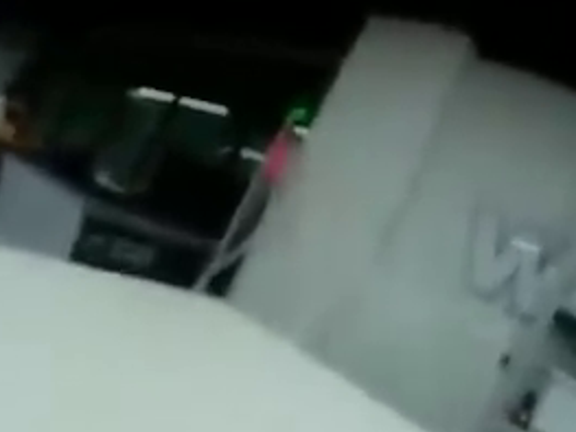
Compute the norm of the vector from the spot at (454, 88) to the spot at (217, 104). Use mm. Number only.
1671

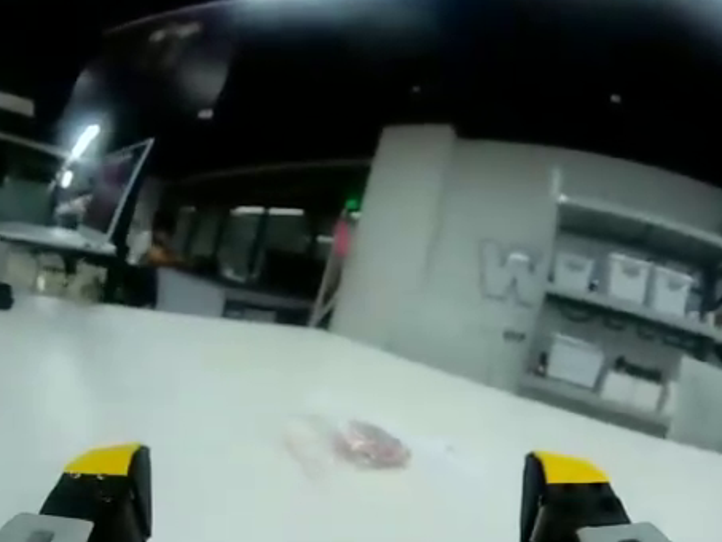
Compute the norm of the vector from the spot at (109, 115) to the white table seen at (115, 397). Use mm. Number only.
695

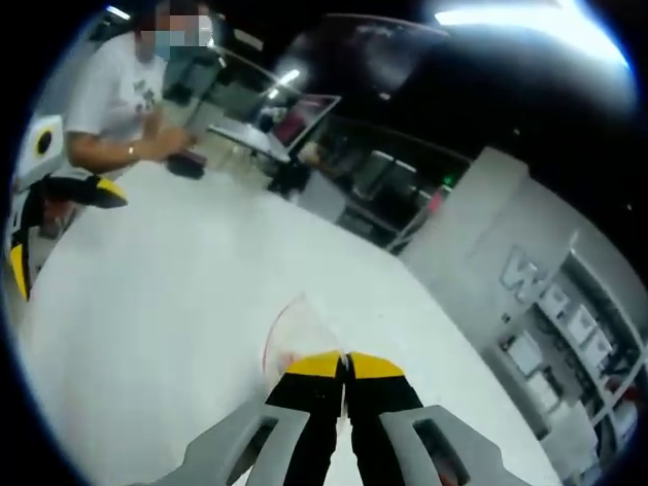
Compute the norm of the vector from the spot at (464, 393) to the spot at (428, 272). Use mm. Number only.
2213

